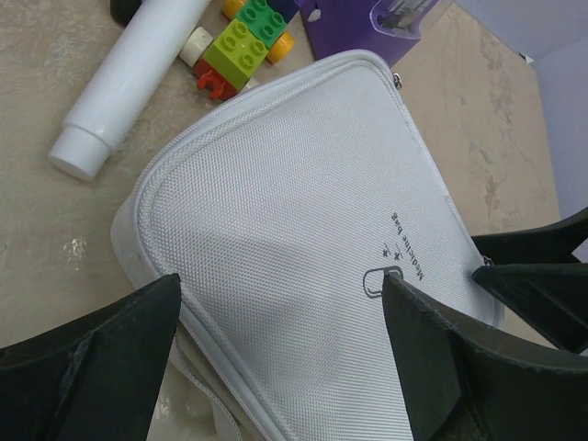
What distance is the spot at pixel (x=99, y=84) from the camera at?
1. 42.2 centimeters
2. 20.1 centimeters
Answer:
2. 20.1 centimeters
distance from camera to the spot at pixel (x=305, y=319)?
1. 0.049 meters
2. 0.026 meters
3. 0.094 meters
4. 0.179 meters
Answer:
4. 0.179 meters
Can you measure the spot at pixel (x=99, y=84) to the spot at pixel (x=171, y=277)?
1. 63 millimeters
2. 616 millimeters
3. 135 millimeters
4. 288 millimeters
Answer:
3. 135 millimeters
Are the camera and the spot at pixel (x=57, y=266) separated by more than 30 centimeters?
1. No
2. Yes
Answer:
1. No
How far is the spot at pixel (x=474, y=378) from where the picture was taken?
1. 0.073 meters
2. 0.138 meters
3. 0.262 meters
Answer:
1. 0.073 meters
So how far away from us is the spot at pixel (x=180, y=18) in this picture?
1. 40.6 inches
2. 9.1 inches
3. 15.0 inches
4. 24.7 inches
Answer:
2. 9.1 inches
